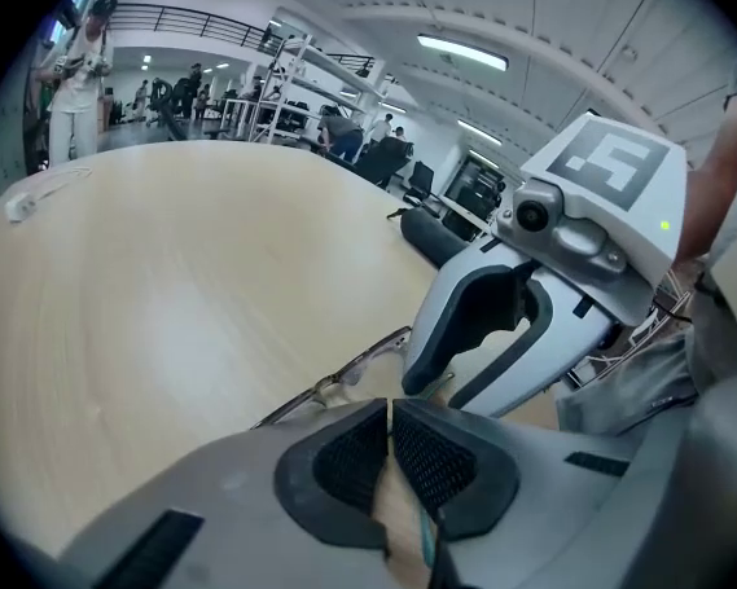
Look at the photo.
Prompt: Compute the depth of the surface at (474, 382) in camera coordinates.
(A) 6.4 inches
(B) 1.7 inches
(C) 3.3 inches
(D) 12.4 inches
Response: C

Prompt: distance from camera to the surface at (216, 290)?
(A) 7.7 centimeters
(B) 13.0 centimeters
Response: B

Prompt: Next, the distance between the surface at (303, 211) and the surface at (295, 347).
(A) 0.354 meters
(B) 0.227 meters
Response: B

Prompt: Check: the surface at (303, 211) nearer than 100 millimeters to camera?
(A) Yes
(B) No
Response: B

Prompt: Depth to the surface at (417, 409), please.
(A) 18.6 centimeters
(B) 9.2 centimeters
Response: B

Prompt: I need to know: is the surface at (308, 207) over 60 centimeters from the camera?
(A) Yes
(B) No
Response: B

